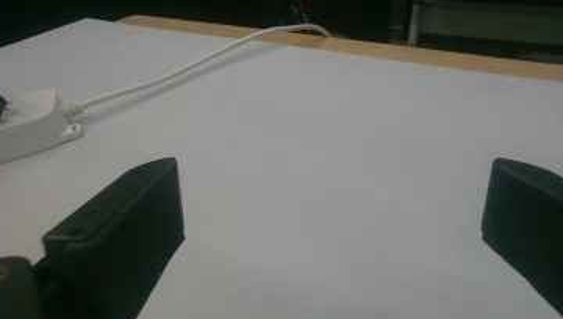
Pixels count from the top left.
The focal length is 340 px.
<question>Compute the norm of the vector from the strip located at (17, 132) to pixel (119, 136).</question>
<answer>roughly 79 mm</answer>
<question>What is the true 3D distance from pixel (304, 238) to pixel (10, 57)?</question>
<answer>Close to 548 mm.</answer>
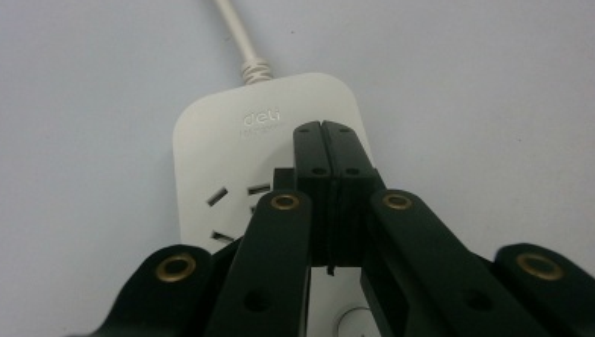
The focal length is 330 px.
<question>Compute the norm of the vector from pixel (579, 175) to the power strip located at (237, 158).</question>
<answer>roughly 141 mm</answer>
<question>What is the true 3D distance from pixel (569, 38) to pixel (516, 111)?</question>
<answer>Close to 48 mm.</answer>
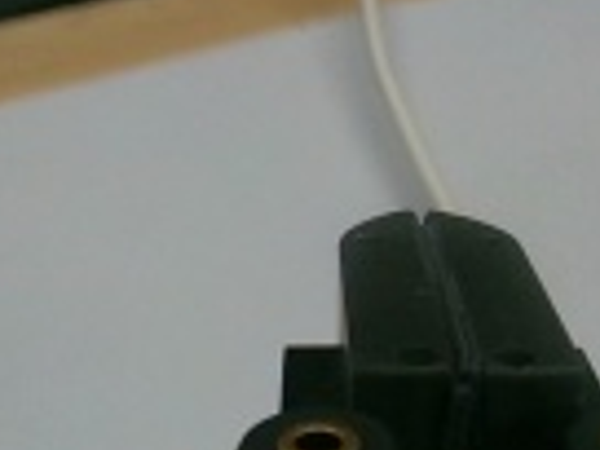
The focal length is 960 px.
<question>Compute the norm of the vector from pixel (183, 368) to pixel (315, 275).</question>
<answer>roughly 57 mm</answer>
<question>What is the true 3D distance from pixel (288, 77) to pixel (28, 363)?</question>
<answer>Close to 179 mm.</answer>
